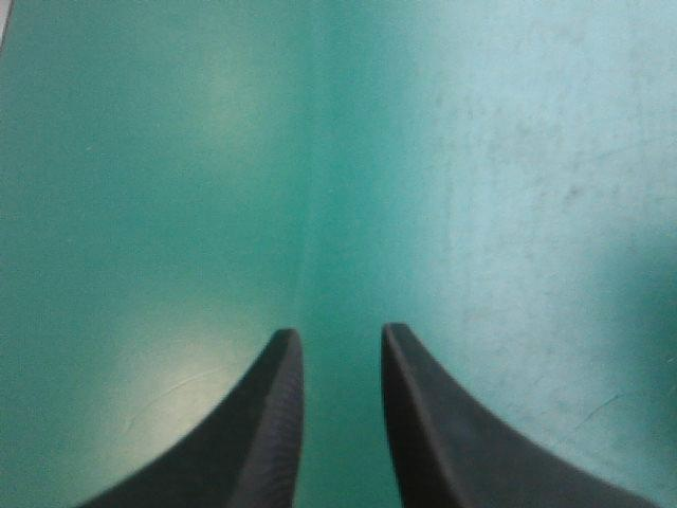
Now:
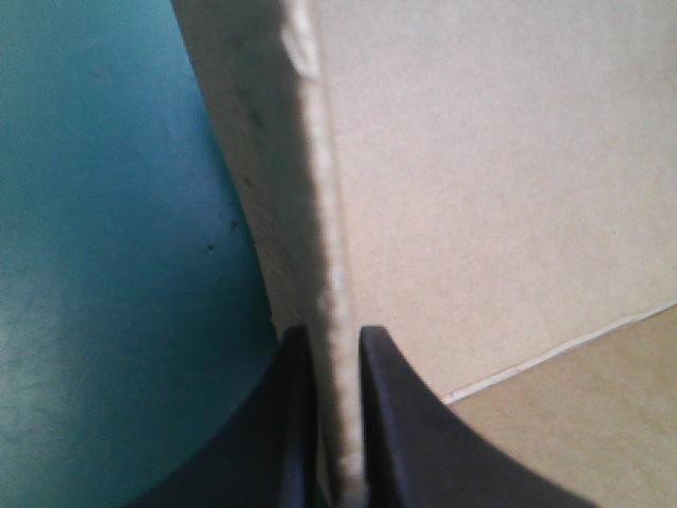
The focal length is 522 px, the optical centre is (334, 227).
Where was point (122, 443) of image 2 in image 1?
out of view
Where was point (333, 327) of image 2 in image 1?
moved
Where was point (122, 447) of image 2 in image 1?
out of view
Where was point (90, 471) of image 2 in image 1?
out of view
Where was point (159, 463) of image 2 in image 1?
out of view
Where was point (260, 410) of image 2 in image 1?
on the gripper
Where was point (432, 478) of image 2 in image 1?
on the gripper
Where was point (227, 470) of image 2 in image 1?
on the gripper
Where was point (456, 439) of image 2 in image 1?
on the gripper
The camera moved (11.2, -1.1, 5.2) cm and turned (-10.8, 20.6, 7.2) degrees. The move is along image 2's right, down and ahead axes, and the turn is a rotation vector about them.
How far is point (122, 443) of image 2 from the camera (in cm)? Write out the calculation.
Match in image 1: out of view, so can't triangulate
Depth by eye ≈ 20.8 cm
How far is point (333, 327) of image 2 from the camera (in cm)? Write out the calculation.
Match in image 1: it moved, so can't triangulate
Depth by eye ≈ 8.6 cm
